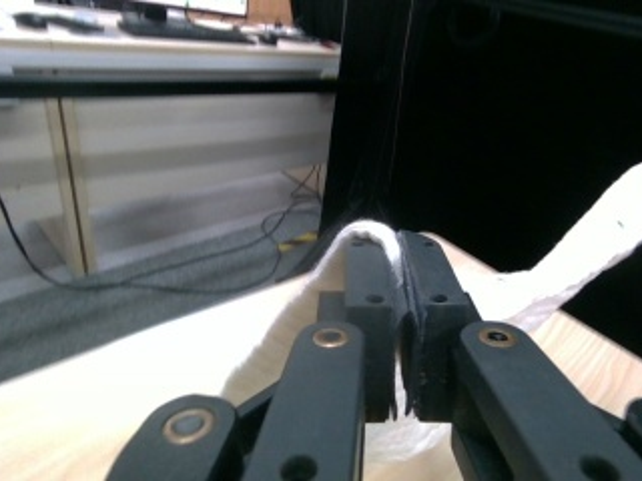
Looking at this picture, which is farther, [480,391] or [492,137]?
[492,137]

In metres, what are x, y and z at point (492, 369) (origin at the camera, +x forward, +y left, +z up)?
(0.063, -0.025, -0.019)

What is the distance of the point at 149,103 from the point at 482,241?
45.97 inches

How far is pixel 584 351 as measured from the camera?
522mm

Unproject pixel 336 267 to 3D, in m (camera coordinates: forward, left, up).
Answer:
(0.113, -0.004, -0.007)

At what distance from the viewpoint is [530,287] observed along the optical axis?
0.603 feet

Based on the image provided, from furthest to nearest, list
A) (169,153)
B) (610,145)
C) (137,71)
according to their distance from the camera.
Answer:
(169,153) → (137,71) → (610,145)

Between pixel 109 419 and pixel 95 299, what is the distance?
1.173 m

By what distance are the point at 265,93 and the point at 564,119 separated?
84.2cm

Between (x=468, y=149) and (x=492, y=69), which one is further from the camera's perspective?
(x=468, y=149)

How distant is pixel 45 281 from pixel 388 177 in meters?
1.198

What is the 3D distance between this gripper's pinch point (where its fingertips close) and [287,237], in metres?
1.845

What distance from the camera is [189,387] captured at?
405 mm

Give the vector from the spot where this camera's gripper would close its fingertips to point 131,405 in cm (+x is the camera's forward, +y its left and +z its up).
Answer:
(26.9, 17.8, -13.4)

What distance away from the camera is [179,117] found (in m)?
1.472

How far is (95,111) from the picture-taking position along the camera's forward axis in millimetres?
1287

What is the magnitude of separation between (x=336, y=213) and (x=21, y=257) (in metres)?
1.099

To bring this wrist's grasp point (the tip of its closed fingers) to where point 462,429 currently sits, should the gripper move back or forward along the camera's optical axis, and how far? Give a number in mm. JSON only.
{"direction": "back", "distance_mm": 38}

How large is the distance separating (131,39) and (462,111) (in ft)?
3.377

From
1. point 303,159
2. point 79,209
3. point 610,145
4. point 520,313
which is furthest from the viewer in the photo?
point 303,159

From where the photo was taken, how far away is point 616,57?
103.6 cm

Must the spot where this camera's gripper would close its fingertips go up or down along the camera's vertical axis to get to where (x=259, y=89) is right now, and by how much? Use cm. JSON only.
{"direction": "up", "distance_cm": 43.2}

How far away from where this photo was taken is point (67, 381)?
39.3 cm

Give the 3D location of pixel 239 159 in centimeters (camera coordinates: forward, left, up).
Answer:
(172.7, 31.4, 31.8)

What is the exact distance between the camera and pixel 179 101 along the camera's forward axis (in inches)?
56.87

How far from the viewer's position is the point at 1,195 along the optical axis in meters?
1.217
